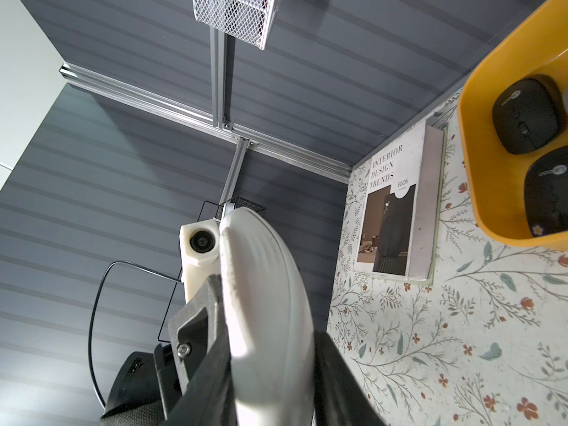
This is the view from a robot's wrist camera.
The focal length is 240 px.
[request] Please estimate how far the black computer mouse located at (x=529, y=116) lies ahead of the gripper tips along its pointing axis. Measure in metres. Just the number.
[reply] 0.232
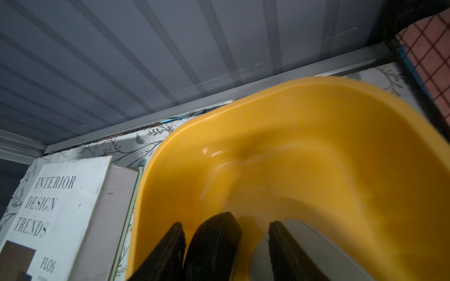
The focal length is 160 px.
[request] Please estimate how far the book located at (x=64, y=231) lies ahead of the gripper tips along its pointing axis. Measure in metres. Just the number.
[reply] 0.042
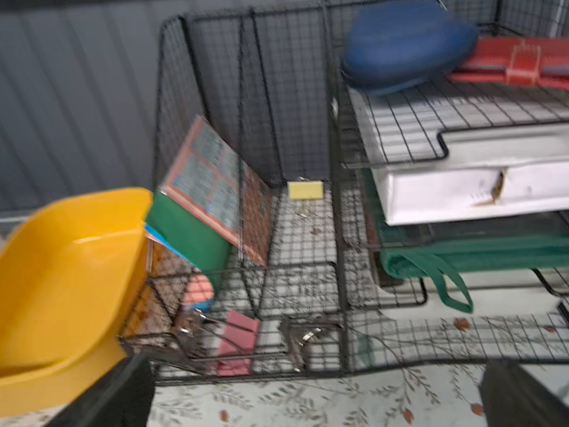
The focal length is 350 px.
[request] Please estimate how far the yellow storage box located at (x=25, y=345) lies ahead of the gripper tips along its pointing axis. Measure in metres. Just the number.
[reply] 0.190
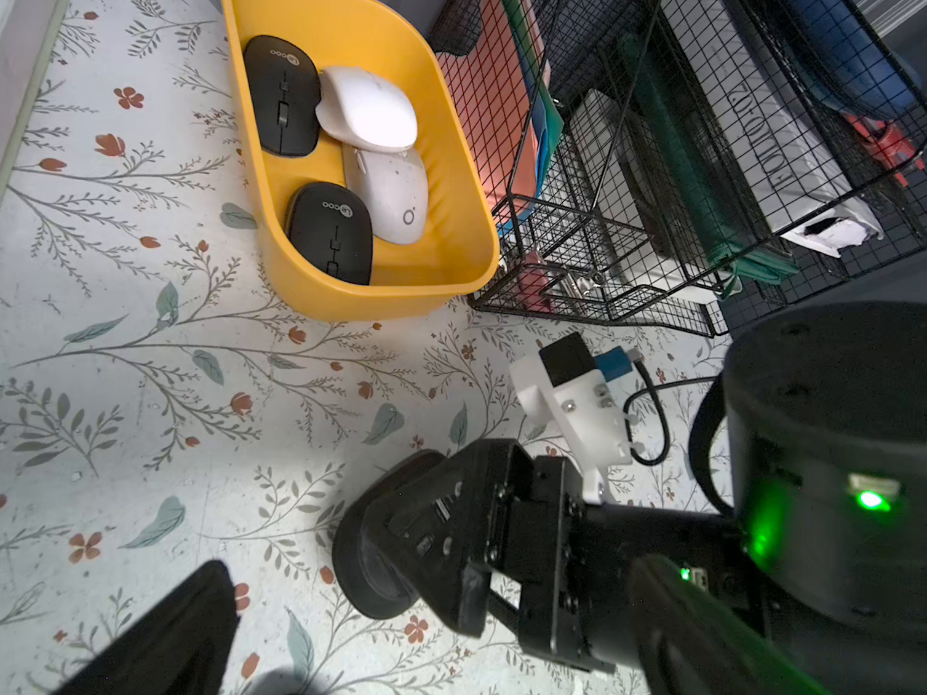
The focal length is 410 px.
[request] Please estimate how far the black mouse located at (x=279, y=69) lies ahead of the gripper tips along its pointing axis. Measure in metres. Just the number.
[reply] 0.283
